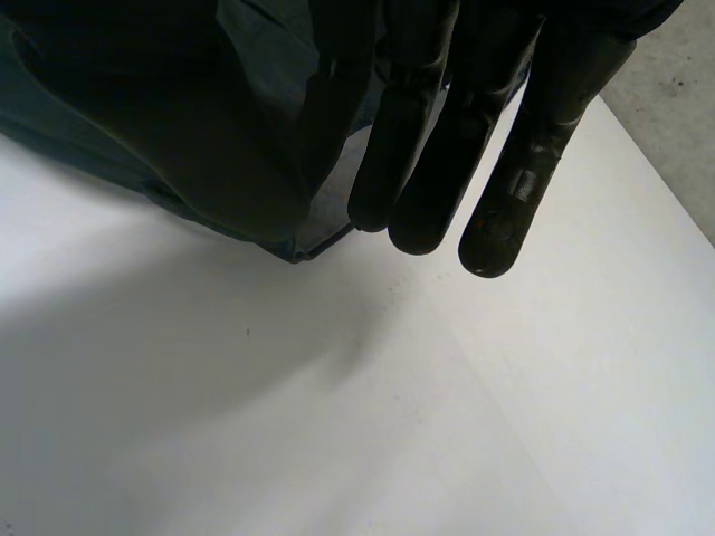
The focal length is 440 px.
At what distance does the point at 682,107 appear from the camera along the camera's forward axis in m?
0.568

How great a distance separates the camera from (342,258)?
0.217 m

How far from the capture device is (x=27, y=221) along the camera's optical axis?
15.0cm

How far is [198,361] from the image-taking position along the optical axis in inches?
6.23

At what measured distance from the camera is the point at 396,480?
0.180 m

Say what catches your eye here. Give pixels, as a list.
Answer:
- cloth (112, 150)

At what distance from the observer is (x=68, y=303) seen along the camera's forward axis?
0.145m

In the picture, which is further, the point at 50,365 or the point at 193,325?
the point at 193,325

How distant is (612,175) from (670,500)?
13.29 inches

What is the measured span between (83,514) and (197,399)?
0.044 m

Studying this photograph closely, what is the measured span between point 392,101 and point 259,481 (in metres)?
0.133

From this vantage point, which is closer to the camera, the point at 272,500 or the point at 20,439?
the point at 20,439

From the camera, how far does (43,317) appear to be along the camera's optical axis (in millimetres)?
139

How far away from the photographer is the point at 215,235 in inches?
7.28

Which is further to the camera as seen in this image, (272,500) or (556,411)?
(556,411)

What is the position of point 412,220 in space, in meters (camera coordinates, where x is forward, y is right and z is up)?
(0.123, 0.016, 0.012)

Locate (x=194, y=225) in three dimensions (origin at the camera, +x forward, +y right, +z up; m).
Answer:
(0.182, -0.066, 0.016)

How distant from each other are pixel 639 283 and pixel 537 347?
196 mm
